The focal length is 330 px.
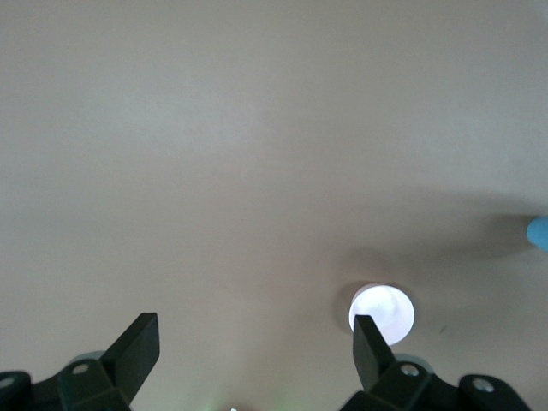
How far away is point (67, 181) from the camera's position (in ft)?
2.12

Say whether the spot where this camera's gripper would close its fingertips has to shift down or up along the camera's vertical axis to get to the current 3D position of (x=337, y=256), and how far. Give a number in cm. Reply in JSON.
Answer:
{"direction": "down", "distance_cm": 2.8}

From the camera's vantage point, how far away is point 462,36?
1.846 ft

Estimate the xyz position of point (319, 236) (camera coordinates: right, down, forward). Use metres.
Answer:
(0.082, 0.052, 0.633)

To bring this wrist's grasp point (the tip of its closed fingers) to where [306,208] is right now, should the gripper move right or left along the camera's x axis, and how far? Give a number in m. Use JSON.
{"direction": "right", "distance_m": 0.067}

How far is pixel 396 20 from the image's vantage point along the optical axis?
0.56m

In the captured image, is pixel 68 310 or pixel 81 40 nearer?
pixel 81 40

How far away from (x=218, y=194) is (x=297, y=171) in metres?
0.15

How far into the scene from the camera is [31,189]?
2.141 feet

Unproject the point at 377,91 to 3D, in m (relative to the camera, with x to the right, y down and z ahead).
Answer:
(0.178, -0.209, 0.585)

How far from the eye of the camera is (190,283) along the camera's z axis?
2.177ft

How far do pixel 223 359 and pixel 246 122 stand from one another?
47.9 cm

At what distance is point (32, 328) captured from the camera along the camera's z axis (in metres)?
0.70

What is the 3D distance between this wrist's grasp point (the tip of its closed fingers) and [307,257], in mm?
483

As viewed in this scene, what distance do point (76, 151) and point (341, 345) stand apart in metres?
0.65

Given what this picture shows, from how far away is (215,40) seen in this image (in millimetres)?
588

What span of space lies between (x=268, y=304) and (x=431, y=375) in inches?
22.74

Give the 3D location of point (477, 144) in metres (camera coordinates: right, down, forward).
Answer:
(0.359, -0.116, 0.589)

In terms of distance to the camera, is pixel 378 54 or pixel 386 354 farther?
pixel 378 54

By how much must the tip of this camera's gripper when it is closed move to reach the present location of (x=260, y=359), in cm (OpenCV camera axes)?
(-2.3, 24.7, 51.6)

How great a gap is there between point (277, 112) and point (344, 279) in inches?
13.39

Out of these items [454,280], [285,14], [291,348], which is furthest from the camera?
[291,348]

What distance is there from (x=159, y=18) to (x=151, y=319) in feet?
1.99

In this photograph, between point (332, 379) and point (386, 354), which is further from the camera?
point (332, 379)

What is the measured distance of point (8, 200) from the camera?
0.66 metres

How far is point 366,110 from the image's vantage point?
0.59 m

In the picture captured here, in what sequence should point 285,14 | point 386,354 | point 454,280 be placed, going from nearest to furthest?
point 386,354
point 285,14
point 454,280
